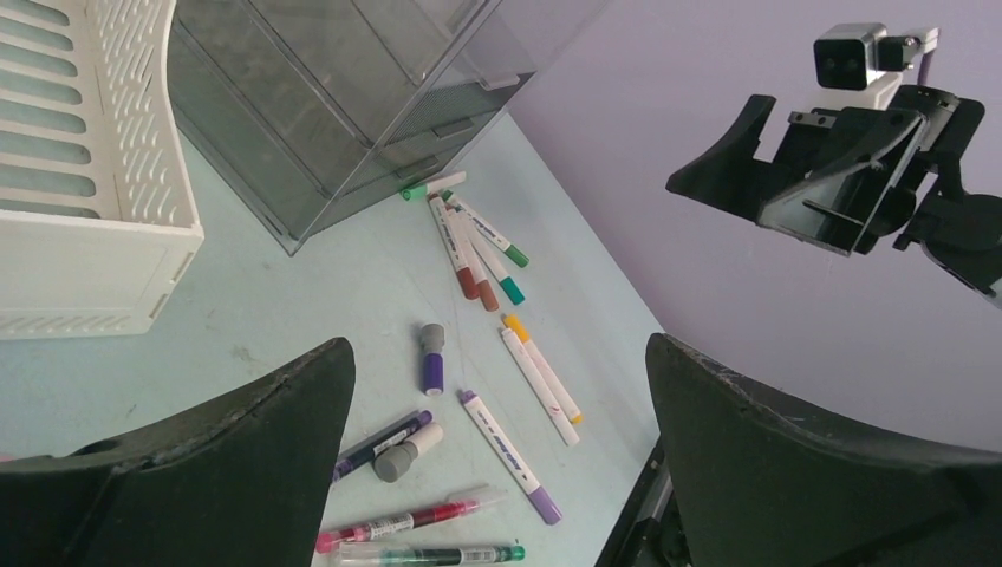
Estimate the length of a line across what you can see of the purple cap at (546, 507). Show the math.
Physical size ≈ 3.0 cm
Endpoints: (534, 490), (556, 522)
Apparent size = √((556 - 534)² + (522 - 490)²) = 39 px
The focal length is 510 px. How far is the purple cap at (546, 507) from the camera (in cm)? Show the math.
Depth = focal length · physical size / apparent size = 510 · 3.0 / 39 = 39.2 cm
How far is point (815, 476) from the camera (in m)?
0.068
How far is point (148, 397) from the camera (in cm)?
25.2
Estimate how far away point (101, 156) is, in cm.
29.5
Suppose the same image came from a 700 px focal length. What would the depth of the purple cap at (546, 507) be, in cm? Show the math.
Depth = focal length · physical size / apparent size = 700 · 3.0 / 39 = 53.8 cm
